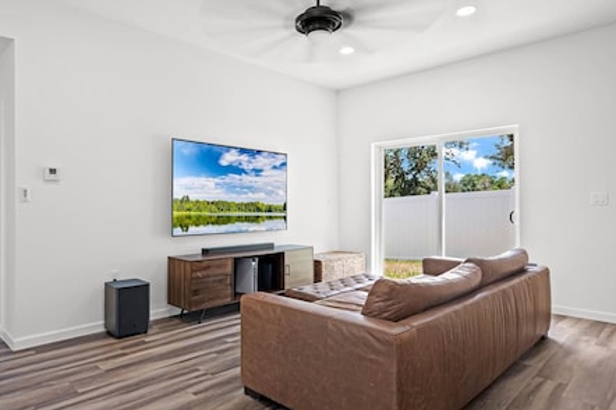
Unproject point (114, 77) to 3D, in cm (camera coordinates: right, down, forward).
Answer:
(-176, -116, 359)

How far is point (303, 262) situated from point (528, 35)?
324 centimetres

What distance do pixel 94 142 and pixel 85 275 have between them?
3.79ft

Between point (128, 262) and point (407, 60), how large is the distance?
12.4ft

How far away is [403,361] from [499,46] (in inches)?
160

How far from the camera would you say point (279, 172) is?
515 cm

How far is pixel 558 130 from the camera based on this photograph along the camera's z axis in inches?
177

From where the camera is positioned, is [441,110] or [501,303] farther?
[441,110]

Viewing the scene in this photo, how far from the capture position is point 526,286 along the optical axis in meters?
3.04

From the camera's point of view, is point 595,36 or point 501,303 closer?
point 501,303

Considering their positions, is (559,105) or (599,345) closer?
(599,345)

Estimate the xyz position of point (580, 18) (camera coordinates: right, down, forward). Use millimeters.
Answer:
(2400, -1667, 4073)

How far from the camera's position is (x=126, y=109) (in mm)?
3669

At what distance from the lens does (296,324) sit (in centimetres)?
206

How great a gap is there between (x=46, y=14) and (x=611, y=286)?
551cm

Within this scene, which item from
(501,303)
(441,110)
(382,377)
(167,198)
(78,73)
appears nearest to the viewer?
(382,377)

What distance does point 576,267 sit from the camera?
4412 millimetres

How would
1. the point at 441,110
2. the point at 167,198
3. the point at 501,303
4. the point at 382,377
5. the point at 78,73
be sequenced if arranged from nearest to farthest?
the point at 382,377
the point at 501,303
the point at 78,73
the point at 167,198
the point at 441,110

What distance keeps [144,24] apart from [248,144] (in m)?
1.72

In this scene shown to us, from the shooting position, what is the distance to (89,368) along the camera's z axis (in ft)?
8.76

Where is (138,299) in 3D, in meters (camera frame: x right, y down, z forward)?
(-1.45, 0.80, 3.37)

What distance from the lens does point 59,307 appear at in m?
3.20

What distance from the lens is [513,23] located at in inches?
160
